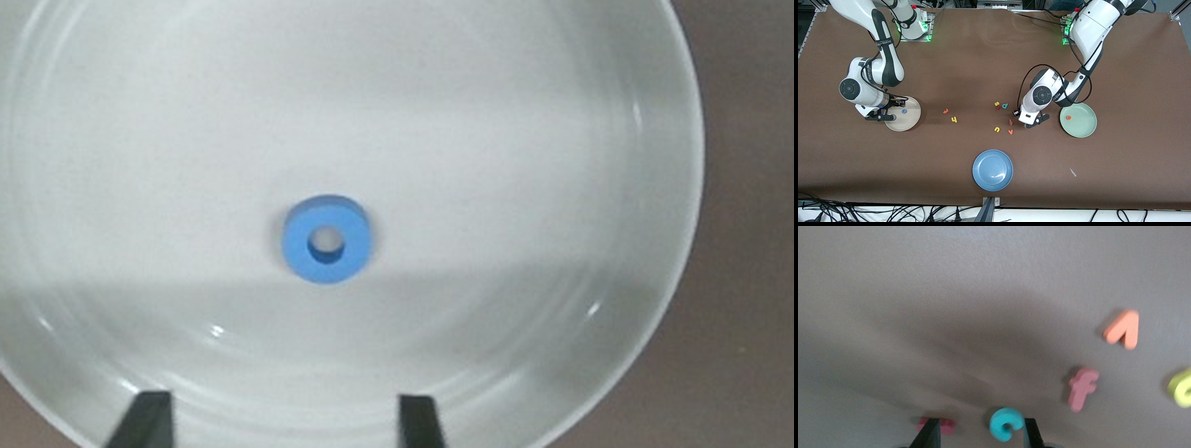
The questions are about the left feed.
Q1. Distance from the jaw tips to the beige plate at pixel [89, 23] along the approach axis?
A1. 5.2 cm.

Q2. how far left or right do the fingers have to go to be in line with the beige plate at pixel [89, 23]
A2. 5.3 cm left.

Q3. Up-down offset from the TCP line to the beige plate at pixel [89, 23], per the wrist camera?
A3. 8.7 cm up.

